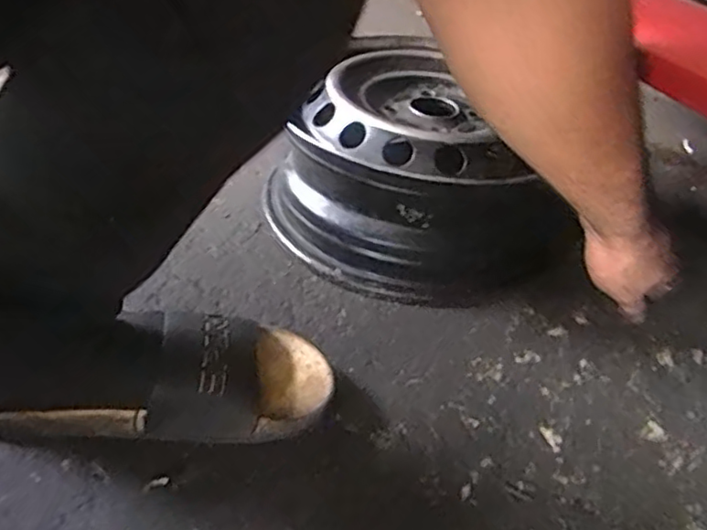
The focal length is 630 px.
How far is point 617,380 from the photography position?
1.933 ft

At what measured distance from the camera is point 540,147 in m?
0.338

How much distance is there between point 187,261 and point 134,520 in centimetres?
30.1

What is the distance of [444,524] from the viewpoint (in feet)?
1.544

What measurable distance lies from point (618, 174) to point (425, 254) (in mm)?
306

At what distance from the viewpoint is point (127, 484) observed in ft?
1.555

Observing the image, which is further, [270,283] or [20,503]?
[270,283]

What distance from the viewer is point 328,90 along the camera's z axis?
27.05 inches

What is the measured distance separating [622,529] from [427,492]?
0.491 ft

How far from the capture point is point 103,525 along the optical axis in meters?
0.452

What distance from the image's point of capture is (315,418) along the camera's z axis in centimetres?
51.5

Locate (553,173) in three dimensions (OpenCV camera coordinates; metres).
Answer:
(0.116, -0.053, 0.359)

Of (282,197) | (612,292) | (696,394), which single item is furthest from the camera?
(282,197)

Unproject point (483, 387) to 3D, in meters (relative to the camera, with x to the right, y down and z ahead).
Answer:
(0.118, 0.112, 0.568)

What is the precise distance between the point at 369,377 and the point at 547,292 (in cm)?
22.1

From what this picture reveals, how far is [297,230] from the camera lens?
0.714 metres

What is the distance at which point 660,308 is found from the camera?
674 mm

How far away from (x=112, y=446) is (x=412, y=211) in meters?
0.340

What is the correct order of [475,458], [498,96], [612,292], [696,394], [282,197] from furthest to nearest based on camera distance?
[282,197] > [696,394] > [475,458] > [612,292] > [498,96]

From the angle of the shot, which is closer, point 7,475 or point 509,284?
point 7,475

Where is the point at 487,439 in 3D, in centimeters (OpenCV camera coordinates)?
(11.2, 14.6, 52.5)

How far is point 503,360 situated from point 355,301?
6.45 inches

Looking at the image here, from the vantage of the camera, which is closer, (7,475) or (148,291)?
(7,475)
